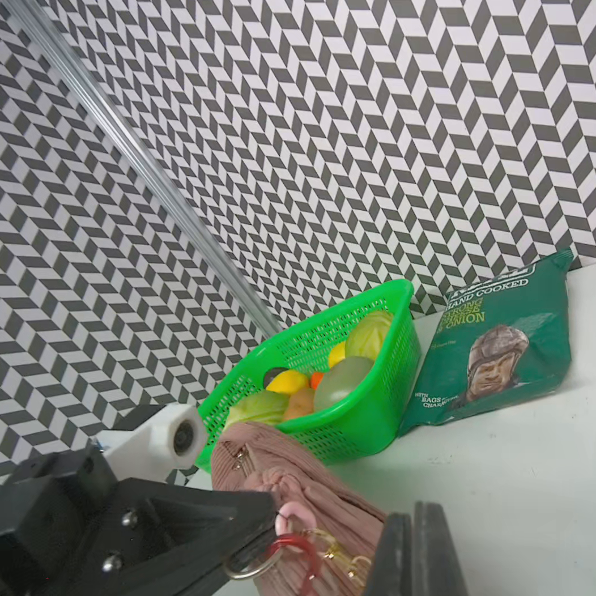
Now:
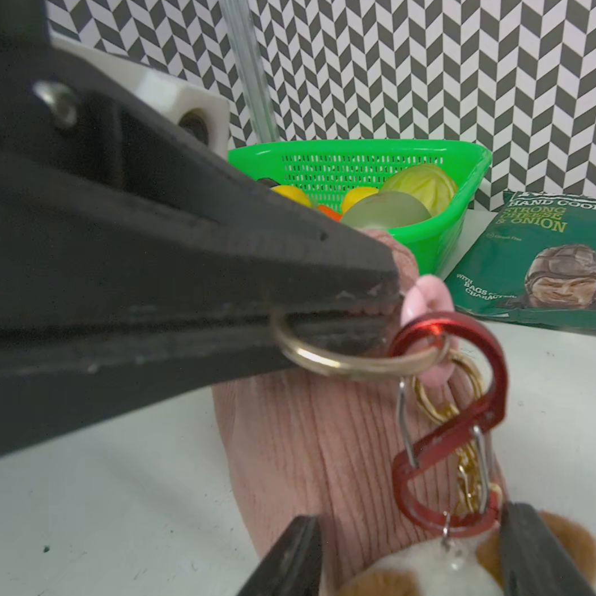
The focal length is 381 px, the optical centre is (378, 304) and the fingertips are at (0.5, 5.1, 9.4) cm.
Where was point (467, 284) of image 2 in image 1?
[424, 399]
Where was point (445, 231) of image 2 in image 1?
[385, 374]
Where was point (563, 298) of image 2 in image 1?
[490, 383]
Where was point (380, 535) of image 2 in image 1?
out of view
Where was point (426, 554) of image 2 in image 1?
out of view
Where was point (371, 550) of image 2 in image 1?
out of view
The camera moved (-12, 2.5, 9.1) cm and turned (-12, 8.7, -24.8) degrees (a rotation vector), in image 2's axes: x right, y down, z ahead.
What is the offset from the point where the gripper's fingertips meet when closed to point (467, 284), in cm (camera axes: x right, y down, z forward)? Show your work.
Same point in image 1: (424, 399)
Lens distortion: small
With the camera's turn undone = (424, 399) rotated by (12, -8.7, 24.8) degrees = (341, 317)
Parallax in x = 341 - 467 = -126 px
Pixels from centre = 341 - 378 = -37 px
Depth = (focal length × move right - pixels from centre × move ahead) / parallax = (381 × (-12) - (-37) × 9.1) / (-126) = (-4572 - (-336.7)) / (-126) = -4235.3 / (-126) = 33.6 cm
Right of the camera ≈ 7.8 cm
Down from the camera ≈ -1.6 cm
From the fingertips = (right, down, depth) - fingertips = (7.8, -1.6, 33.6) - (0.5, 5.1, 9.4) = (7.3, -6.7, 24.2) cm
Between the fingers? no
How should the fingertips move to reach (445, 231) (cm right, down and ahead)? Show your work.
Same point in image 1: (385, 374)
Lens distortion: small
With the camera's turn undone = (385, 374) rotated by (12, -8.7, 24.8) degrees = (316, 280)
Parallax in x = 316 - 445 = -129 px
Pixels from centre = 316 - 378 = -62 px
Depth = (focal length × move right - pixels from centre × move ahead) / parallax = (381 × (-12) - (-62) × 9.1) / (-129) = (-4572 - (-564.2)) / (-129) = -4007.8 / (-129) = 31.1 cm
Right of the camera ≈ 5.5 cm
Down from the camera ≈ -5.5 cm
From the fingertips = (right, down, depth) - fingertips = (5.5, -5.5, 31.1) - (0.5, 5.1, 9.4) = (5.0, -10.6, 21.7) cm
Between the fingers? no
